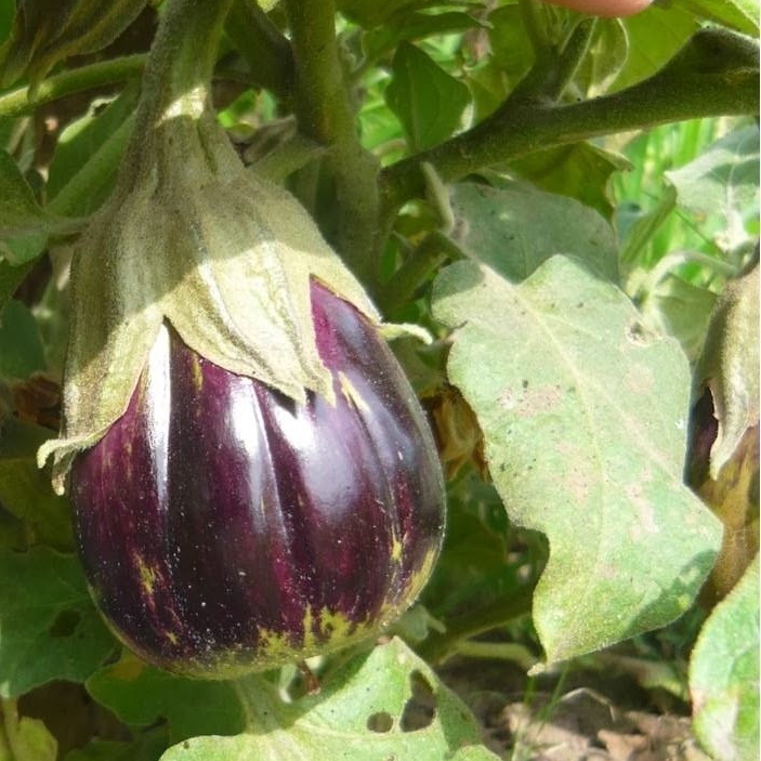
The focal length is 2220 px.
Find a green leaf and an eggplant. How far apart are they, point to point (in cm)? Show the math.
Green leaf: pixel (582, 446), depth ≈ 30.7 cm
Eggplant: pixel (258, 507), depth ≈ 29.5 cm
Gap across the image ≈ 4.6 cm
Depth gap = 30.7 − 29.5 = 1.2 cm
Total distance = √(gap across the image² + depth gap²) = √(4.6² + 1.2²) = 4.8 cm
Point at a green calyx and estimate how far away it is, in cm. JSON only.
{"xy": [189, 252], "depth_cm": 30.1}
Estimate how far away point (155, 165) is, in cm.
31.3
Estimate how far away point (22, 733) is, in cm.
37.2
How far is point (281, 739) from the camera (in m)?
0.35
